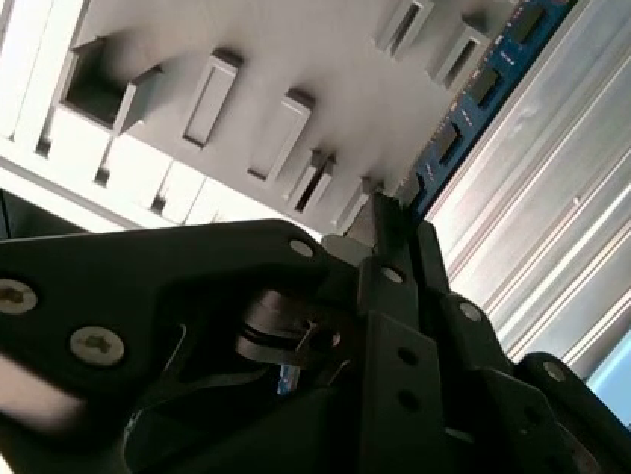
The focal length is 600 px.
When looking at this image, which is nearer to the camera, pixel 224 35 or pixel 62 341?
pixel 62 341

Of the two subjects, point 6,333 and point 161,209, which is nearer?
point 6,333

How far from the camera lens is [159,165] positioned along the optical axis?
0.398 metres

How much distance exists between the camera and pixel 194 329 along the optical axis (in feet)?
0.344

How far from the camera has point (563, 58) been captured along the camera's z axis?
1.130 feet

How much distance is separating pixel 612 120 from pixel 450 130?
0.253 m

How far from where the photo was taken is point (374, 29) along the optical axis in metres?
0.342

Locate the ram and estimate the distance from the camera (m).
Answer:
(500, 68), 0.146 m

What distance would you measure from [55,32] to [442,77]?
0.736 ft

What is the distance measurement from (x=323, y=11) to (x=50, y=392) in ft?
1.007

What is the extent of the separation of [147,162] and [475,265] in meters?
0.229

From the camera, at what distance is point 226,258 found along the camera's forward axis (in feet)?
0.346

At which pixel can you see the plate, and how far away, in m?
(309,12), 0.341 m

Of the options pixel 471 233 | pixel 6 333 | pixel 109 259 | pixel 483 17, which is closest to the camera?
pixel 6 333

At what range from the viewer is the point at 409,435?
0.079 metres

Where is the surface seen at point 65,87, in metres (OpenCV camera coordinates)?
(-0.133, -0.080, 0.334)

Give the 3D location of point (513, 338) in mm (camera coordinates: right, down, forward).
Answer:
(148, 75, 434)

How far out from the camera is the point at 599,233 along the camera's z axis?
0.391 metres

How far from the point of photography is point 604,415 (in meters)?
0.112
